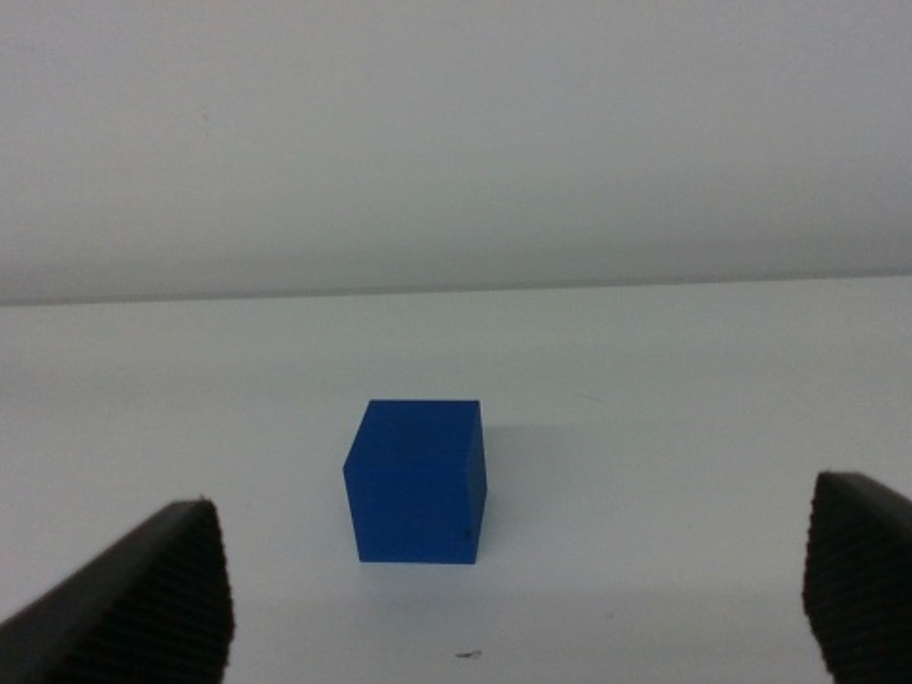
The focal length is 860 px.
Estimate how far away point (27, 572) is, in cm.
36.3
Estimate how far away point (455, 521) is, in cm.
34.9
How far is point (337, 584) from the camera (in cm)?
35.0
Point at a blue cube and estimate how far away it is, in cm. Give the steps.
Position in the image: (415, 481)
Opposite edges: (414, 401), (414, 561)
Size in pixels = 561 - 401 = 160 px
Actual size ~ 6.7 cm
Distance from the camera = focal length * actual size / size in pixels = 860 * 6.7 / 160 = 36.0 cm
